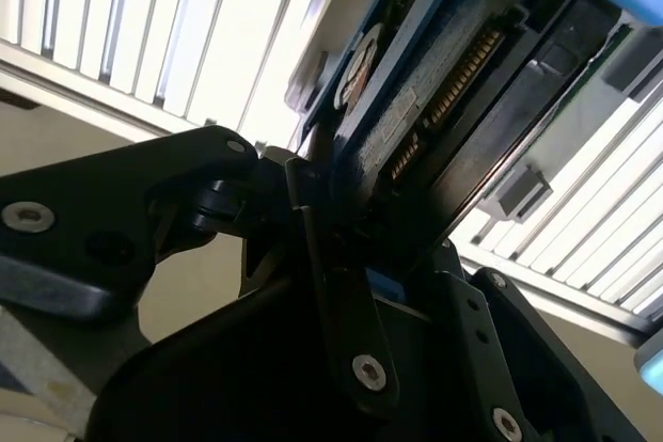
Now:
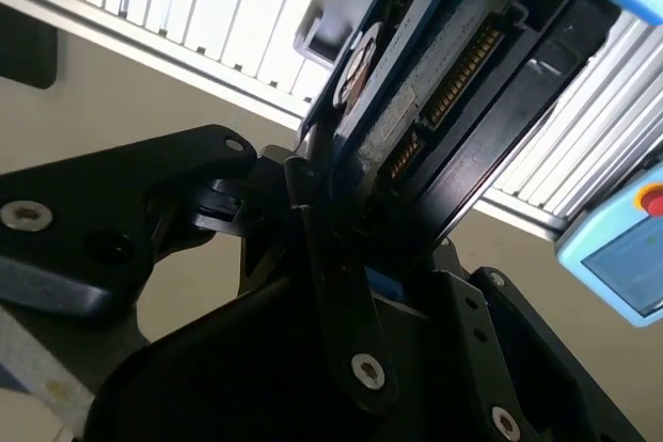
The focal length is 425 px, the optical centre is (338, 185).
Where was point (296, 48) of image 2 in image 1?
[288, 103]
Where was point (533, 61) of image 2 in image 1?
moved
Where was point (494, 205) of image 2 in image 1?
[553, 301]
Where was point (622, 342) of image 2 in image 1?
hidden
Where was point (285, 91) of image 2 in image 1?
hidden
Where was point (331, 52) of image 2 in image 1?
hidden
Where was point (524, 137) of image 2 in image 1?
moved
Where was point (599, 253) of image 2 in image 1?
out of view
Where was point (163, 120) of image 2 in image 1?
hidden
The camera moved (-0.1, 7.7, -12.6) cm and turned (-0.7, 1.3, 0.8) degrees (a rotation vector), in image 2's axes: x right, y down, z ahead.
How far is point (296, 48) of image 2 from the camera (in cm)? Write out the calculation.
Same point in image 1: (288, 103)
Lens distortion: small
With the camera's turn undone = (288, 103) rotated by (0.7, -1.3, -0.8) degrees = (277, 98)
Parallax in y = 98 - 48 = 50 px
Pixels from centre = 98 - 185 = -87 px
Depth = (focal length × move down - pixels from centre × move ahead) / parallax = (425 × 7.7 - (-87) × (-12.6)) / 50 = (3272.5 - 1096.2) / 50 = 2176.3 / 50 = 43.5 cm
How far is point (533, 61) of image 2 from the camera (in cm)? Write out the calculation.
Same point in image 1: it moved, so can't triangulate
Depth ≈ 9.0 cm
